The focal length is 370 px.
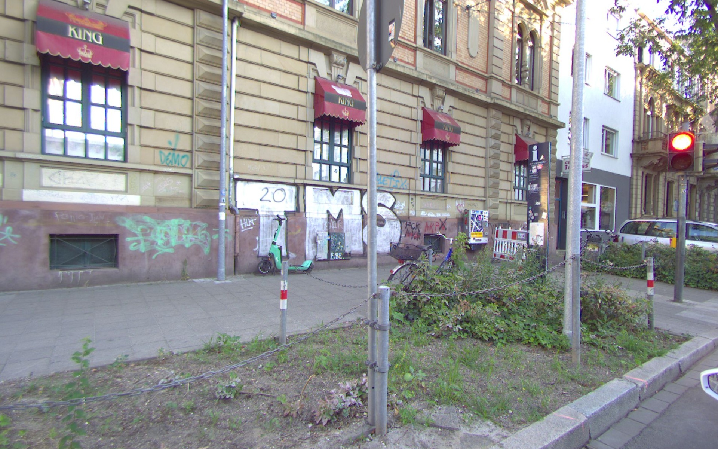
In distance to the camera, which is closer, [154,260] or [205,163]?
[154,260]

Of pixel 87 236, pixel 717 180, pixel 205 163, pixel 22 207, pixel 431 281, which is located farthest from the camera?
pixel 717 180

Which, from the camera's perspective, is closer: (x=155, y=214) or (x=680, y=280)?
(x=155, y=214)

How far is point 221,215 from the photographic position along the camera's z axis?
22.6 feet

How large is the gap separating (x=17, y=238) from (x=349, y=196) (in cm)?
618

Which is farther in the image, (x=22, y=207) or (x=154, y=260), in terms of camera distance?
(x=154, y=260)

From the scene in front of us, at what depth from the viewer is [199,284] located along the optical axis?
20.7 feet

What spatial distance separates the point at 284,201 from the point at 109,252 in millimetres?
3331

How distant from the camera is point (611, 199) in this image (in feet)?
62.6

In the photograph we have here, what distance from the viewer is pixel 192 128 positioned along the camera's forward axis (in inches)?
274

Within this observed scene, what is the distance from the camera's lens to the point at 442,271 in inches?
197

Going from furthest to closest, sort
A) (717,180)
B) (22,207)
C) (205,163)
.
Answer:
(717,180)
(205,163)
(22,207)

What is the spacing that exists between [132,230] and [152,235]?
11.9 inches

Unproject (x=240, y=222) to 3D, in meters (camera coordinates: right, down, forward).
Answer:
(-2.48, -0.09, 7.53)

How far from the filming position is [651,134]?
19.5m

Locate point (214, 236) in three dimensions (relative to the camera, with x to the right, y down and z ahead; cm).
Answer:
(-285, 17, 714)

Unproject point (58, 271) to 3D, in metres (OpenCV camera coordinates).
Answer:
(-4.75, 0.66, 5.76)

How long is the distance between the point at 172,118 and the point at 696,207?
36.1 m

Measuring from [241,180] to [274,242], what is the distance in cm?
143

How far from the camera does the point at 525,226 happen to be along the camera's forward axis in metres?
7.08

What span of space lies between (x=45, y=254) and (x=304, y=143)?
5.03m

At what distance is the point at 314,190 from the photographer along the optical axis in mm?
8623

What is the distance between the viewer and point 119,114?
637 cm
